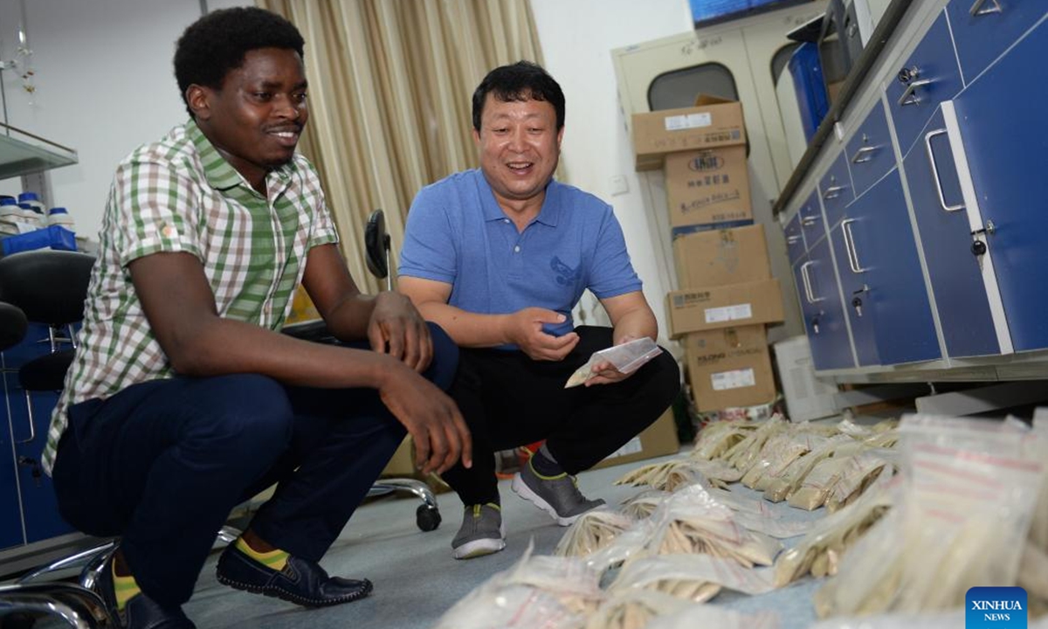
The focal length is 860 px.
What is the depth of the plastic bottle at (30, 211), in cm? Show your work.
Opposite edges: (25, 192), (39, 227)
True size ~ 13.0 cm
Apparent size = sqrt((39 - 25)**2 + (227 - 192)**2) = 38 px
Depth = focal length * true size / apparent size = 860 * 13.0 / 38 = 294.2 cm
